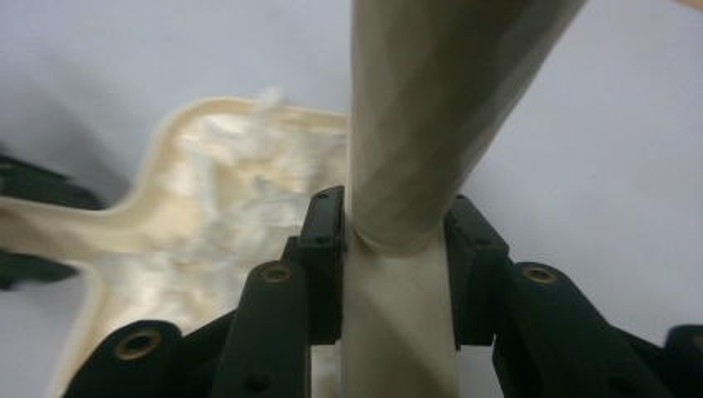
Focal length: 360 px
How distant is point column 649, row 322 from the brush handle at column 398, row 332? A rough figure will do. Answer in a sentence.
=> The brush handle at column 398, row 332 and point column 649, row 322 sit about 16 cm from each other.
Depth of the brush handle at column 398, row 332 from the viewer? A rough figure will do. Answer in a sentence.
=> Relative to the camera, the brush handle at column 398, row 332 sits at a depth of 8 cm.
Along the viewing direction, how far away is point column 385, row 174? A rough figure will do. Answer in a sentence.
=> In this image, the depth of point column 385, row 174 is roughly 6 cm.
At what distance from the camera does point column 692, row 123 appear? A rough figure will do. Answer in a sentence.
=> Point column 692, row 123 is at a depth of 21 cm.
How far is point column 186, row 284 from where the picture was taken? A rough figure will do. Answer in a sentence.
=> The distance from the camera to point column 186, row 284 is 17 cm.
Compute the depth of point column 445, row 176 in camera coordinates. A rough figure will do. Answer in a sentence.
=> Measured from the camera, point column 445, row 176 is 6 cm away.
